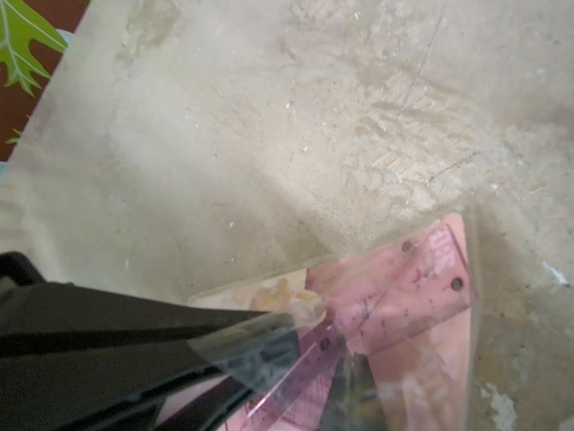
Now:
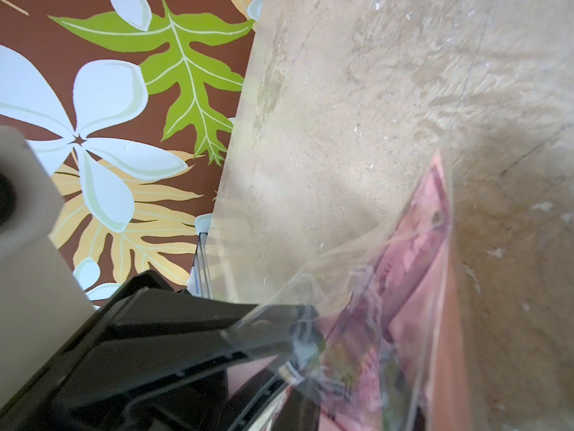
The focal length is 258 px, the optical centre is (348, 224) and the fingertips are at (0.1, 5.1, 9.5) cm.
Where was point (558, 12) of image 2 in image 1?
[477, 69]
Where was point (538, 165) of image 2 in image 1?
[456, 177]
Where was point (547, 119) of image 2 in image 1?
[464, 144]
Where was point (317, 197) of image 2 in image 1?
[227, 168]
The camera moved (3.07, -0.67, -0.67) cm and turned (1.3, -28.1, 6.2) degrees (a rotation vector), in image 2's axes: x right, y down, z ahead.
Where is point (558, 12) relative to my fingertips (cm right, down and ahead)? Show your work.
Same point in image 1: (477, 69)
Lens distortion: small
With the camera's turn undone = (477, 69) rotated by (-1.3, 28.1, -6.2) degrees = (672, -26)
Shift in x = 672 - 558 = 114 px
Pixels from centre = 672 - 348 = 324 px
Depth = (focal length × move right - pixels from centre × move ahead) / shift = (258 × 3.07 - 324 × (-0.67)) / 114 = (792.06 - (-217.08)) / 114 = 1009.14 / 114 = 8.9 cm
Right of the camera ≈ 7.2 cm
Down from the camera ≈ -6.8 cm
Offset = (right, down, depth) - fingertips = (7.2, -6.8, 8.9) - (0.1, 5.1, 9.5) = (7.1, -11.9, -0.6) cm
Would the fingertips close on that exact spot? no
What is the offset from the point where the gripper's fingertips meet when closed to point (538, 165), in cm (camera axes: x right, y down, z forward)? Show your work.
Same point in image 1: (456, 177)
Lens distortion: small
With the camera's turn undone = (456, 177) rotated by (-1.3, 28.1, -6.2) degrees = (653, 138)
Shift in x = 653 - 538 = 115 px
Pixels from centre = 653 - 348 = 305 px
Depth = (focal length × move right - pixels from centre × move ahead) / shift = (258 × 3.07 - 305 × (-0.67)) / 115 = (792.06 - (-204.35)) / 115 = 996.41 / 115 = 8.7 cm
Right of the camera = (x - centre x) × depth / focal length = (538 - 348) × 8.7 / 258 = 6.4 cm
Down from the camera = (y - centre y) × depth / focal length = (165 - 224) × 8.7 / 258 = -2.0 cm
Offset = (right, down, depth) - fingertips = (6.4, -2.0, 8.7) - (0.1, 5.1, 9.5) = (6.3, -7.1, -0.8) cm
Would the fingertips close on that exact spot? no
